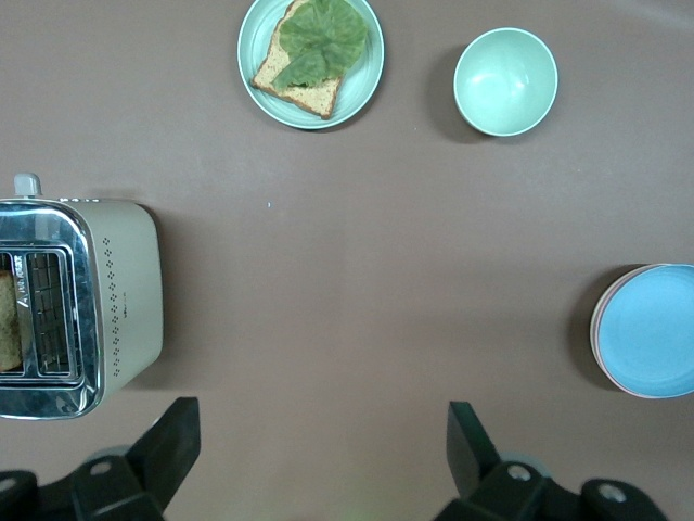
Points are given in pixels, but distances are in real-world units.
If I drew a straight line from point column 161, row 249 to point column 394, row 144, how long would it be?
Roughly 0.375 meters.
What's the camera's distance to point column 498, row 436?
Roughly 0.660 meters.
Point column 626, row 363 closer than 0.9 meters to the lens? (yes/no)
Yes.
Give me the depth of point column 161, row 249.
Roughly 0.622 meters.
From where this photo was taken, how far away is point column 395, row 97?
Roughly 0.592 meters.
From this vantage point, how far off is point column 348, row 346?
Roughly 0.642 meters.
